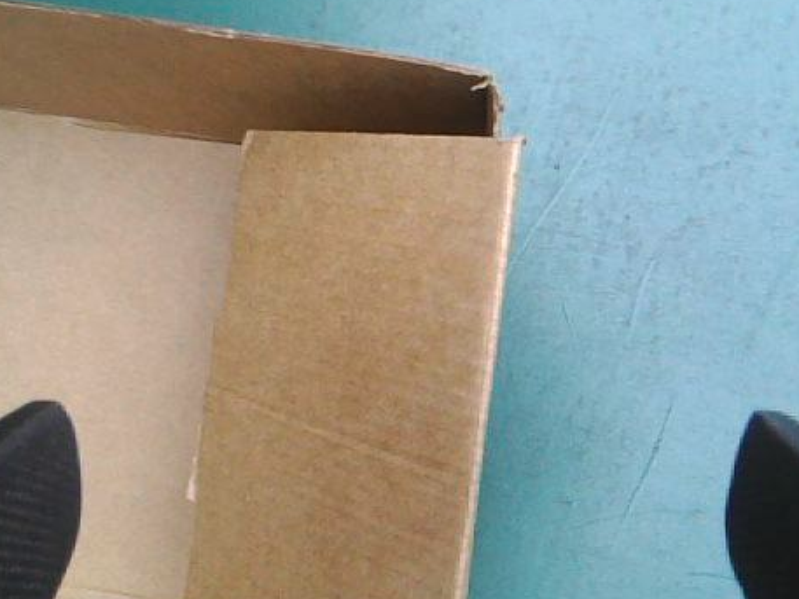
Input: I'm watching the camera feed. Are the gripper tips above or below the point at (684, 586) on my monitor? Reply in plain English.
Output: The gripper tips appear above the point at (684, 586) in the picture.
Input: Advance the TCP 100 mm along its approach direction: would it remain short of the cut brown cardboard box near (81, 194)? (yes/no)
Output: yes
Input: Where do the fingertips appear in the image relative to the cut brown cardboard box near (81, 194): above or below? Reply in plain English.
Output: The fingertips appear below the cut brown cardboard box near (81, 194) in the image.
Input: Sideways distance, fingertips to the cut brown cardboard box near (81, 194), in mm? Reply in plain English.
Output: The lateral move that lines the hand up with the cut brown cardboard box near (81, 194) is 124 mm left.
